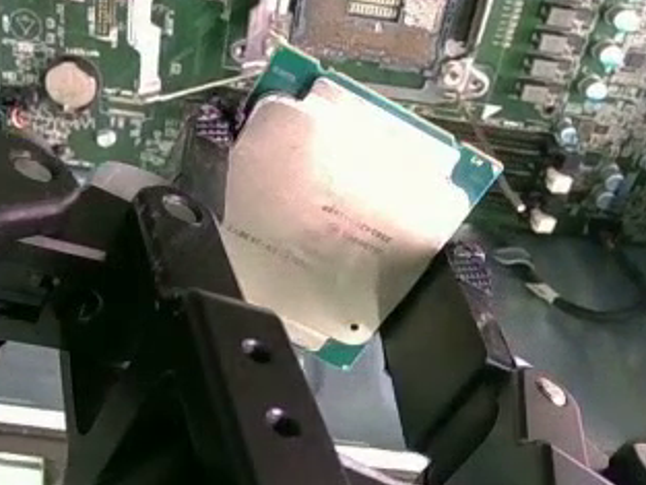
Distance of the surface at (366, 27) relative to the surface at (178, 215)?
21.8 cm.
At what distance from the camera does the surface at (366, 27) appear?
31.5 cm.
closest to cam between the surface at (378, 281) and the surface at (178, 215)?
The surface at (178, 215).
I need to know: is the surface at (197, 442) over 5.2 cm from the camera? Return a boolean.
True
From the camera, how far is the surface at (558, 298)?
33.4 cm.
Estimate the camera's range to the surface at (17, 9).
30.9 cm.
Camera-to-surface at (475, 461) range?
11.6 cm.
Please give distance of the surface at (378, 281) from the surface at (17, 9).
22.5 cm.
